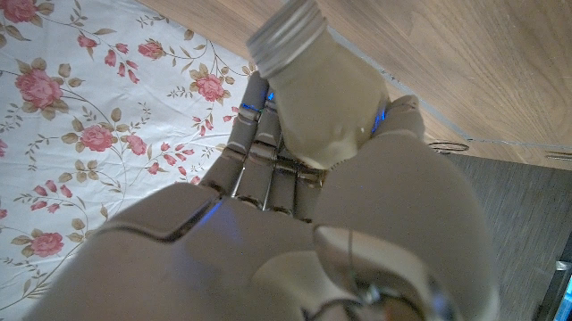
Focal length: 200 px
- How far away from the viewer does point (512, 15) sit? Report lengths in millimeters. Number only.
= 170
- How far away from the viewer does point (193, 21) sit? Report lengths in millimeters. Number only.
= 352
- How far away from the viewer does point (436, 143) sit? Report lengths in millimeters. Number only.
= 625
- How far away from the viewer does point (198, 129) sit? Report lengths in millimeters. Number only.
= 457
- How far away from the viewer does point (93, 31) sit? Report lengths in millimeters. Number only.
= 347
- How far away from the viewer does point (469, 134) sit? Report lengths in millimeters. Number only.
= 463
